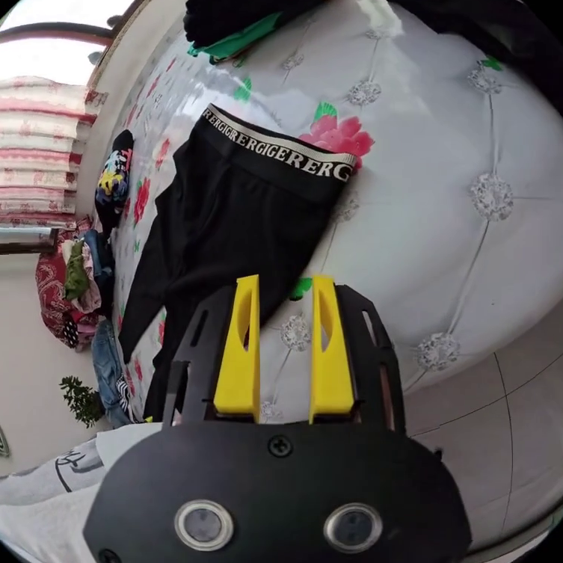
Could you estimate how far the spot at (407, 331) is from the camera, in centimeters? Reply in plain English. In camera coordinates, the spot at (407, 331) has a depth of 15.7 centimeters.
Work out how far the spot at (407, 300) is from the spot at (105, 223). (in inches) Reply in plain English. Between the spot at (407, 300) and the spot at (105, 223), the distance is 45.7 inches.
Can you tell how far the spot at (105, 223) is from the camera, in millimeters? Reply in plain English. From where the picture was taken, the spot at (105, 223) is about 770 millimeters away.
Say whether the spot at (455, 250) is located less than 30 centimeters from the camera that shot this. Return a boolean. true
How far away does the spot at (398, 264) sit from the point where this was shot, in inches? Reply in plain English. From the viewpoint of this photo, the spot at (398, 264) is 6.4 inches away.
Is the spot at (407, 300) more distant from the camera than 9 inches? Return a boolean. false
